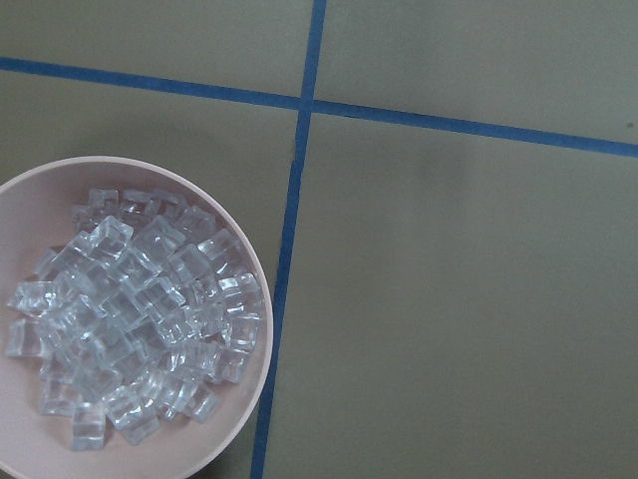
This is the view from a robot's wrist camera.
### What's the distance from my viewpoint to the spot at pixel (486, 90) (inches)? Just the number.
14

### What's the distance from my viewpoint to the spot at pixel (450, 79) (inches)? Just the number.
14

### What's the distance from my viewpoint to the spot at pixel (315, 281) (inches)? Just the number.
14

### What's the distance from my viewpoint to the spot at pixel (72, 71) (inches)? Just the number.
14

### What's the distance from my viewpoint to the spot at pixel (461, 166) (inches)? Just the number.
15

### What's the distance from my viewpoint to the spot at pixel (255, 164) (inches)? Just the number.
14

